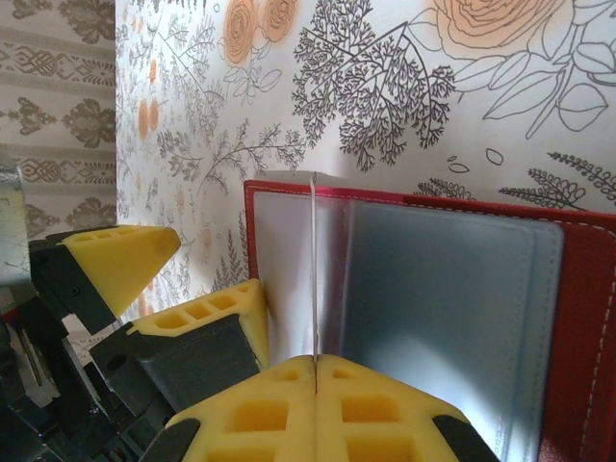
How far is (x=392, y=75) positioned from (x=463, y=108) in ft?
0.097

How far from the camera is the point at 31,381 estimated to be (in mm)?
124

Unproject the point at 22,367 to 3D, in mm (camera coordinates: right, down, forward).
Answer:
(-100, 47, 129)

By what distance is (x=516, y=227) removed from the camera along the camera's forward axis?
8.2cm

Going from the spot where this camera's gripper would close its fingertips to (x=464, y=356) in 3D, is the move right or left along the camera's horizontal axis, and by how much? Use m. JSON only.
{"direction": "right", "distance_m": 0.037}

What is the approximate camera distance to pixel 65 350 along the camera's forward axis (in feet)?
0.510

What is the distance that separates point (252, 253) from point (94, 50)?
50.1 centimetres

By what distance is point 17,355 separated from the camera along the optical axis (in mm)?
133

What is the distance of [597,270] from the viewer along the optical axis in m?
0.071

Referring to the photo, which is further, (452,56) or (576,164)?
(452,56)

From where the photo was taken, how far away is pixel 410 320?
0.108 meters

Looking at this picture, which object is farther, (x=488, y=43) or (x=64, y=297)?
(x=64, y=297)

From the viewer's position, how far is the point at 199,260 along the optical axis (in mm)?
268

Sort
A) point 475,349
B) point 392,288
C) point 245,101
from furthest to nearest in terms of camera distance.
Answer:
point 245,101, point 392,288, point 475,349

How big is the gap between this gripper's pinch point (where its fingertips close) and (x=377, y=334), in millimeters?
33

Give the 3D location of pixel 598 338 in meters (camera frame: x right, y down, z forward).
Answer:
(0.055, 0.021, 0.071)

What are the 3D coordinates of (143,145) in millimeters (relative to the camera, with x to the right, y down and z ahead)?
(-169, -86, 377)

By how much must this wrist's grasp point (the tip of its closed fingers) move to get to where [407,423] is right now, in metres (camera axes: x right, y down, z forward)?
(0.015, -0.004, -0.032)

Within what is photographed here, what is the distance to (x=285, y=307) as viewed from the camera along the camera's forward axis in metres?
0.161

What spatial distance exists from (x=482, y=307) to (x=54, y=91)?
0.601 m

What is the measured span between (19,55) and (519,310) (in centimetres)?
61.6

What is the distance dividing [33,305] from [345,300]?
126 millimetres

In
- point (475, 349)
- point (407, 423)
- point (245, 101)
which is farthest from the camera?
point (245, 101)

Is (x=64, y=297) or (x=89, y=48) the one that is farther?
(x=89, y=48)

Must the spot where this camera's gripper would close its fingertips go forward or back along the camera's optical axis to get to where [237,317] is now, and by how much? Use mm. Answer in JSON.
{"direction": "forward", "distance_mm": 51}

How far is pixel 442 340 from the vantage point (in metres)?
0.099

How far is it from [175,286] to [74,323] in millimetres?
101
